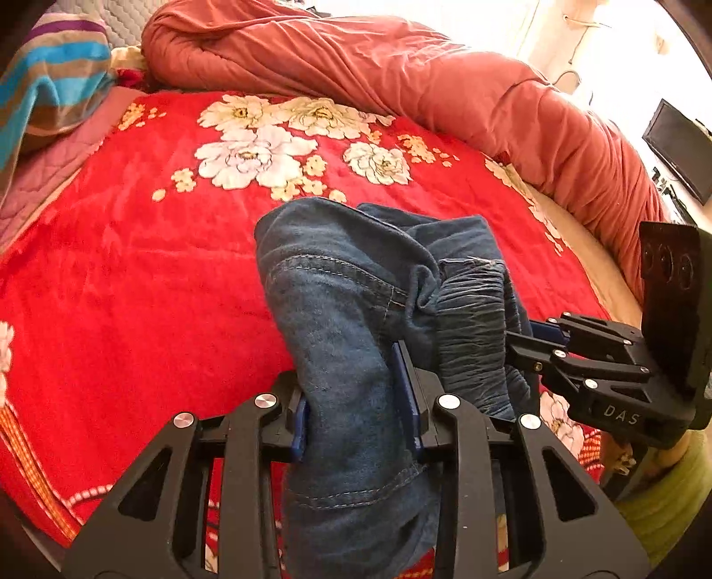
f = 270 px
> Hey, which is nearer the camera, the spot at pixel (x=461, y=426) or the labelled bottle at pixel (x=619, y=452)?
not in the image
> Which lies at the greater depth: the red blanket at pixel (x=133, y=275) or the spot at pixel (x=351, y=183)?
the spot at pixel (x=351, y=183)
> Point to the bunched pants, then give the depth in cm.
(x=356, y=284), 11.7 cm
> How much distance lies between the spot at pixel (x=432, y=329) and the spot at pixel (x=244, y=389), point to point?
12.4 cm
